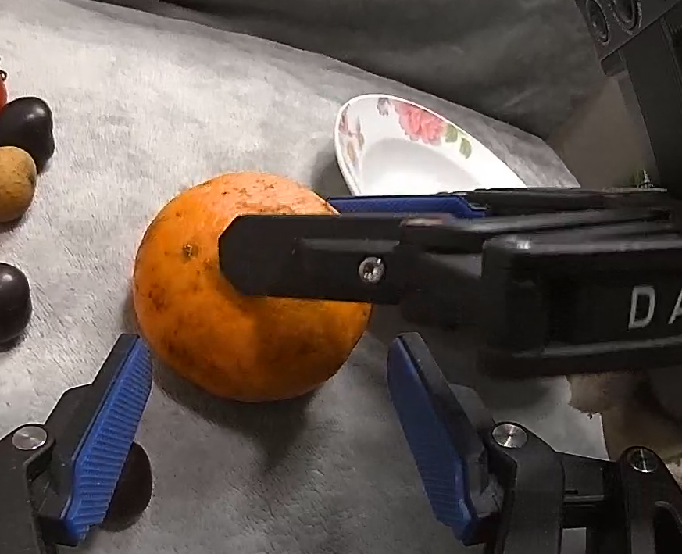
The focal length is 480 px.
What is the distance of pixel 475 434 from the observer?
0.084m

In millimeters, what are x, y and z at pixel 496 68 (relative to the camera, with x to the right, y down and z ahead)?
(166, -206, 442)

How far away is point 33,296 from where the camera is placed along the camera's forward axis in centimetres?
12.8

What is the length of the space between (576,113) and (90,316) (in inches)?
24.66

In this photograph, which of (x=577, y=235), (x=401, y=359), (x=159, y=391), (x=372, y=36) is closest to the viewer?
(x=577, y=235)

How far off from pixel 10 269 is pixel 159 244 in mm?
45

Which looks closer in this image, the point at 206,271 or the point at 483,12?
the point at 206,271

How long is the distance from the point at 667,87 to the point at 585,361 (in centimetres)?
8.5

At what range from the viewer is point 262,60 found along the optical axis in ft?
0.966

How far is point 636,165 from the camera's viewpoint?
75.6 centimetres

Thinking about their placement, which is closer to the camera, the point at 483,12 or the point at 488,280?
the point at 488,280

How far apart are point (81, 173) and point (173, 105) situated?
0.237ft

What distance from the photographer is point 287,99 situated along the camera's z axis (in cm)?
28.0

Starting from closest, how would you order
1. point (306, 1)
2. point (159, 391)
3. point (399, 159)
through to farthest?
point (159, 391) → point (399, 159) → point (306, 1)

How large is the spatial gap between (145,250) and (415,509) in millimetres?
127

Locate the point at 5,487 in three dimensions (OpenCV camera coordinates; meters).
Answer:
(-0.052, 0.037, 0.059)

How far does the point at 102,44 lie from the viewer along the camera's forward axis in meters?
0.216

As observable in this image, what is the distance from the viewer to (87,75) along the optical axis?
0.197 meters

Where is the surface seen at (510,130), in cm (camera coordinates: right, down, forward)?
(19.8, -16.0, 50.7)

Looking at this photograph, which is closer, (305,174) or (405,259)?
(405,259)

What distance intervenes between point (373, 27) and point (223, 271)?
0.319 metres

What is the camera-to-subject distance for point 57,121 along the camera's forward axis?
171mm

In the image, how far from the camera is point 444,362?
21.2 cm
